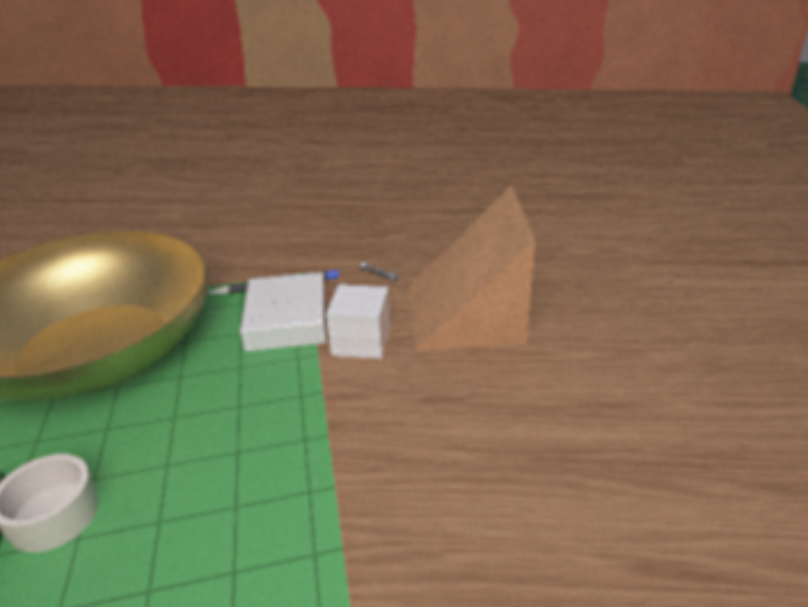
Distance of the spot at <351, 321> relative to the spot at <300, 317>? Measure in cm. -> ~4.6 cm
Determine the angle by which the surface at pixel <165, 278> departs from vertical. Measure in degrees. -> ~45°
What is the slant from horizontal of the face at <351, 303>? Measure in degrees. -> ~1°
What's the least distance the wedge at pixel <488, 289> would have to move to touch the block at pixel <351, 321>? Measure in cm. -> ~1.7 cm
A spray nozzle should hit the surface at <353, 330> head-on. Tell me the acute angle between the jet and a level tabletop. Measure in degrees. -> ~0°
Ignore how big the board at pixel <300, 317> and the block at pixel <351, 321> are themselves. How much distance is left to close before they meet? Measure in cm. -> ~0.8 cm
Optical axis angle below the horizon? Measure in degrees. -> ~35°
